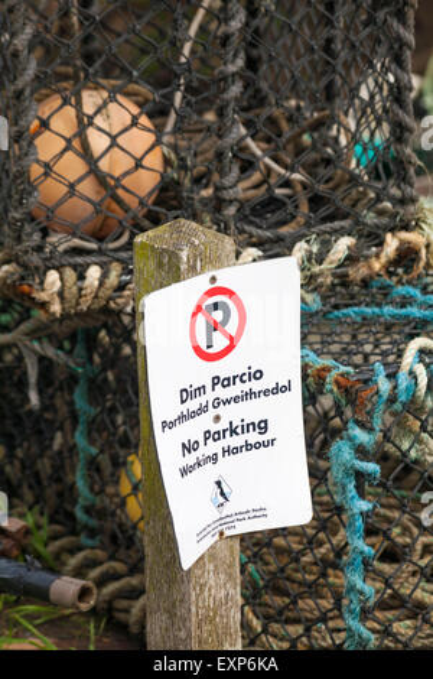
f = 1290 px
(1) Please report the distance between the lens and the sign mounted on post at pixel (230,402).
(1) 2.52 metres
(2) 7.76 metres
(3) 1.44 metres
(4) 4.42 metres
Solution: 3
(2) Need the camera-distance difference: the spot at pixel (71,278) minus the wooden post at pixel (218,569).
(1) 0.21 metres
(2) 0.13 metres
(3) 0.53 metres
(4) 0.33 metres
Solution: 3
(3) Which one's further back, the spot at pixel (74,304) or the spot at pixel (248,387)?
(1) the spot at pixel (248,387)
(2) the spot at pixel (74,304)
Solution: 2
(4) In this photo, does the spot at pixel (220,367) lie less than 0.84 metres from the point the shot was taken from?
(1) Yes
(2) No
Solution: 2
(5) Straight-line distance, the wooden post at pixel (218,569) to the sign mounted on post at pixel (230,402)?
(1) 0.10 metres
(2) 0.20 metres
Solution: 2
